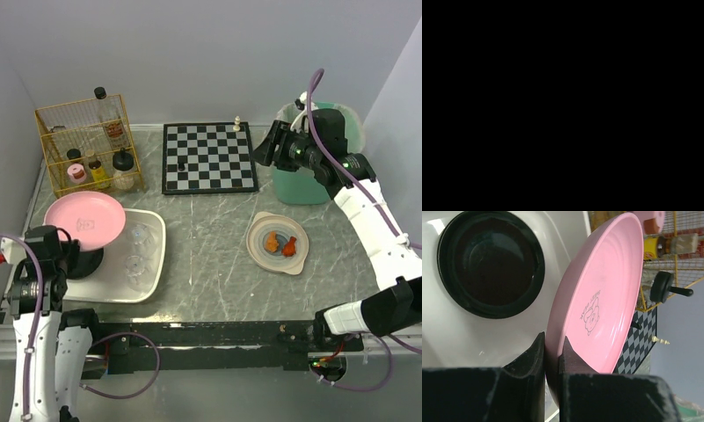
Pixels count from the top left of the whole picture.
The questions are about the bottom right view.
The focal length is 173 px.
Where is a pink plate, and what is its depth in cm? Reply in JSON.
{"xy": [602, 290], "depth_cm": 19.5}
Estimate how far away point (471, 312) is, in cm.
23.5
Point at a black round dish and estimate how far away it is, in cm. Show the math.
Pixel: (490, 264)
Opposite edges: (437, 264), (544, 264)
Size in pixels = 544 - 437 = 107 px
True size ≈ 14.6 cm
Depth = focal length · true size / size in pixels = 173 · 14.6 / 107 = 23.6 cm
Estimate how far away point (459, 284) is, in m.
0.215
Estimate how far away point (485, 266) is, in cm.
23.0
